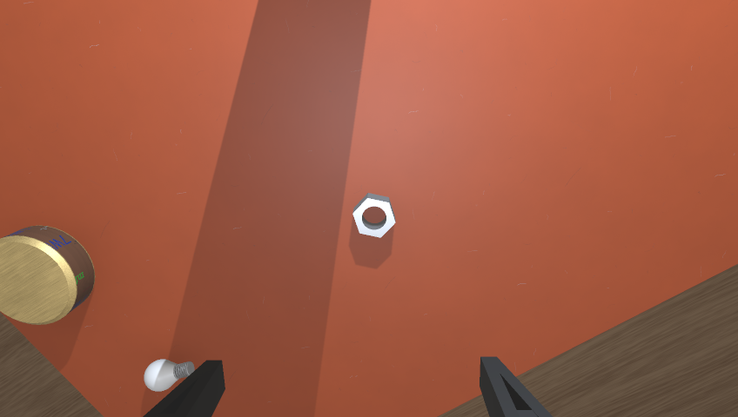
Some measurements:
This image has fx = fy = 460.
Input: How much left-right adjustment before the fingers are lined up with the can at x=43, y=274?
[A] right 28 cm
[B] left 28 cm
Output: [B] left 28 cm
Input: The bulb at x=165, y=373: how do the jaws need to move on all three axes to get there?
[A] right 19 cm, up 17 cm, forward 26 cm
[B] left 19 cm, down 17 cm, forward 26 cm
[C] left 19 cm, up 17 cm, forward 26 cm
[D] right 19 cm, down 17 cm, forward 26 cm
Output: [B] left 19 cm, down 17 cm, forward 26 cm
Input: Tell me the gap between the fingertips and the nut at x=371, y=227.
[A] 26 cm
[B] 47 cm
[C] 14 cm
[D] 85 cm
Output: [A] 26 cm
